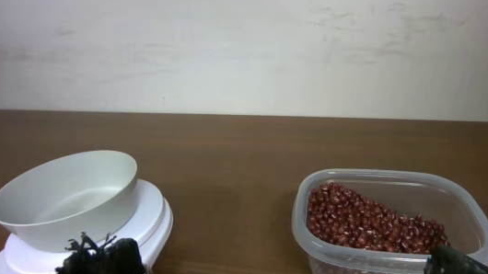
How far does the bowl at (67, 199) sit to either side of the jaws? Use cm. Tell me briefly. 24.6 centimetres to the left, more or less.
distance from fingertips to the scale at (27, 264)? Use cm. Answer in a sentence. The fingertips are 29.8 centimetres from the scale at (27, 264).
In the approach direction, what's the distance between the fingertips and the bowl at (67, 199)? Use cm. Tell me briefly. 20.2 centimetres along the approach axis.
